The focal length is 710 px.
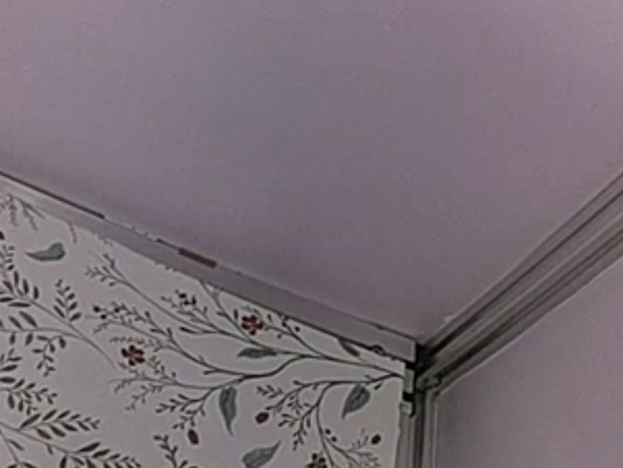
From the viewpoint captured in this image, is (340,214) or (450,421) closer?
(340,214)

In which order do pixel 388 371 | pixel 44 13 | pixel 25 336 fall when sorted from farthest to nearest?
pixel 388 371 → pixel 25 336 → pixel 44 13

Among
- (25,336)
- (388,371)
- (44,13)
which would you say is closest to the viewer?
(44,13)

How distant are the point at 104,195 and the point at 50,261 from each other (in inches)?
2.60

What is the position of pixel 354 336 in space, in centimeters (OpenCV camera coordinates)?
(3.4, 8.0, 54.8)

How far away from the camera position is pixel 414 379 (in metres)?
0.560

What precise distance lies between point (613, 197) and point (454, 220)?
10.8 cm

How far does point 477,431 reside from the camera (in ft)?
1.660

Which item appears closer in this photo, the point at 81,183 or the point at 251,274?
the point at 81,183

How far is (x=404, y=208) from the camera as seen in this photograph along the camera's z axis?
0.467 metres

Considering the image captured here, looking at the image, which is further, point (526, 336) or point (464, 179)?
point (526, 336)

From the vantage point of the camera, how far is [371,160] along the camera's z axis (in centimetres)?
44.0

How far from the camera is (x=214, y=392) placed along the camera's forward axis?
461 millimetres

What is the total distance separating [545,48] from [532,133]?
0.062 metres

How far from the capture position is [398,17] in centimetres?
36.1

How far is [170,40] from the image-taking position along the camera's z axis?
391 millimetres

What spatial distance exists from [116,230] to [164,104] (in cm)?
11.8

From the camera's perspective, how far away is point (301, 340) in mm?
514

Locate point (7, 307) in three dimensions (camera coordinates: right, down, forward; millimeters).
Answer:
(-198, 47, 428)

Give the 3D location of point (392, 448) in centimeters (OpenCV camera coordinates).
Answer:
(5.6, 15.6, 49.4)

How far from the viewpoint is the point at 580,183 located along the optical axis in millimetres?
430

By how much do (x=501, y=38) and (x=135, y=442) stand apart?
0.321 meters

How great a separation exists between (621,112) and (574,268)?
0.118m
